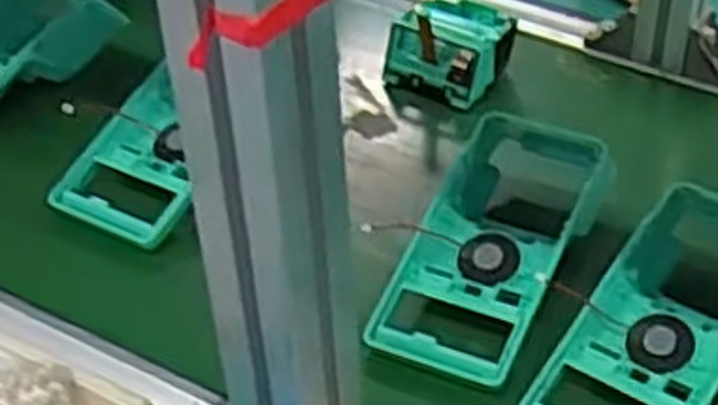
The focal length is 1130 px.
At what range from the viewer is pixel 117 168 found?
28.89 inches

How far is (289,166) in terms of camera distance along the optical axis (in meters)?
0.393

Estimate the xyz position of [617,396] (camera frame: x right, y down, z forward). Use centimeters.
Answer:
(13.0, 9.8, 55.9)

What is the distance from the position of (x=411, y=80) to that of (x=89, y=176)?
0.747ft

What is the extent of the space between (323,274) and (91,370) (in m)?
0.213

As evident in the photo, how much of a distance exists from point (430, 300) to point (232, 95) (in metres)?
0.293

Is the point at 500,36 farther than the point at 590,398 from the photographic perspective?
Yes

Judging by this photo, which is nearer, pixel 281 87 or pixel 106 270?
pixel 281 87

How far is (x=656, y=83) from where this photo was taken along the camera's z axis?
799mm

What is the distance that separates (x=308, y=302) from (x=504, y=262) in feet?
0.693

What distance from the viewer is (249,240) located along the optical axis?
1.349 ft

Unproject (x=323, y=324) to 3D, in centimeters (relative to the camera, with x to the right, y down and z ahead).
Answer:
(-1.4, 4.8, 45.0)

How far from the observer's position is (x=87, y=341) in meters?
0.639

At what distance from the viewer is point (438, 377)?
573 millimetres

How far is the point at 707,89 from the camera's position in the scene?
782mm

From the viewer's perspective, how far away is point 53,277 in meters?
0.800

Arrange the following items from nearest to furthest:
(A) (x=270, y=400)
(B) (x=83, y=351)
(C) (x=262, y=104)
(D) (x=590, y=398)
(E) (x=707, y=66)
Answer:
(C) (x=262, y=104)
(A) (x=270, y=400)
(D) (x=590, y=398)
(B) (x=83, y=351)
(E) (x=707, y=66)

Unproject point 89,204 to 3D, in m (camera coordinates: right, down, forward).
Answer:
(-0.159, 0.001, 0.702)

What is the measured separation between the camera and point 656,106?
799mm

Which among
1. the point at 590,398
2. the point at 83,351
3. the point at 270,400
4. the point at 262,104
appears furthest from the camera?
the point at 83,351

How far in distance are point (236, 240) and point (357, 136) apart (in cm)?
33.2

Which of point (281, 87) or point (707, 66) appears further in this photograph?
point (707, 66)

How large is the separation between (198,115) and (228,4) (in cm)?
5.0
